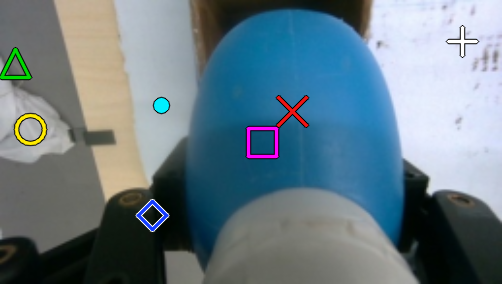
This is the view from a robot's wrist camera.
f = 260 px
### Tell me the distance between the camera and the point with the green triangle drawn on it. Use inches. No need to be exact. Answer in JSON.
{"answer_in": 39}

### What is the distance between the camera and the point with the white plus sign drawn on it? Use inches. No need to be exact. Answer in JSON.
{"answer_in": 11}

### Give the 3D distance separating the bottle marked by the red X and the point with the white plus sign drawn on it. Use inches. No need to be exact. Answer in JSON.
{"answer_in": 13}

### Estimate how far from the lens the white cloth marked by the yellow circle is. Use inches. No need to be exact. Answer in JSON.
{"answer_in": 40}

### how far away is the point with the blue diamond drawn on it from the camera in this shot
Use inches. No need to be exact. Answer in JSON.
{"answer_in": 3}

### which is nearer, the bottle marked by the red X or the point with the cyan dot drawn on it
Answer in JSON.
{"answer": "bottle marked by the red X"}

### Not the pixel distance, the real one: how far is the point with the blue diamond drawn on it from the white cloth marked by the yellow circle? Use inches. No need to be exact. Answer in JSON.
{"answer_in": 51}

